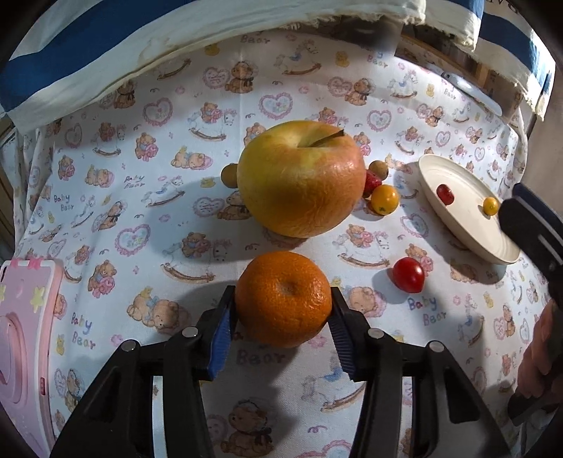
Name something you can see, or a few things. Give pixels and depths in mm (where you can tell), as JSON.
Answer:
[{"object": "mandarin", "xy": [283, 298], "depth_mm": 90}, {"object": "tabletop", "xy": [141, 218], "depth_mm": 166}, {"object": "pink box", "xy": [21, 338]}, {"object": "red tomato", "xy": [444, 195], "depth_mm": 195}, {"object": "large yellow-red apple", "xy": [301, 178], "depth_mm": 110}]

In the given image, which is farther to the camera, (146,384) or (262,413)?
(262,413)

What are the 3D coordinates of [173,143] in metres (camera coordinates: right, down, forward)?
(-0.121, -0.103, 0.207)

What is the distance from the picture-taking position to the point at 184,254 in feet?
0.48

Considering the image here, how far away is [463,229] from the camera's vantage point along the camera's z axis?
15.0cm

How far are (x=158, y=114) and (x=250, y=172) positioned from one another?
0.526 ft

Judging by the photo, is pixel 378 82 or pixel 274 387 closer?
pixel 274 387

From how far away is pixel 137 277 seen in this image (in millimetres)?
131

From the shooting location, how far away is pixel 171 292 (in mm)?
128

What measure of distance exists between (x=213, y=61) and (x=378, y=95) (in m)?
0.19

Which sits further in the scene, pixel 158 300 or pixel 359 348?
pixel 158 300

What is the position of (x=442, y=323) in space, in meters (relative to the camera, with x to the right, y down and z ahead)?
(0.126, 0.068, 0.122)

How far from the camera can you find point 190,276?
0.14 meters

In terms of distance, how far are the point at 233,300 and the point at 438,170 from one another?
0.32 metres

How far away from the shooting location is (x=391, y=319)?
0.13 meters

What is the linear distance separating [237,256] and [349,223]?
97 millimetres

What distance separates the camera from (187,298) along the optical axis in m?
0.13

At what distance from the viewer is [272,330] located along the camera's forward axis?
0.288 ft
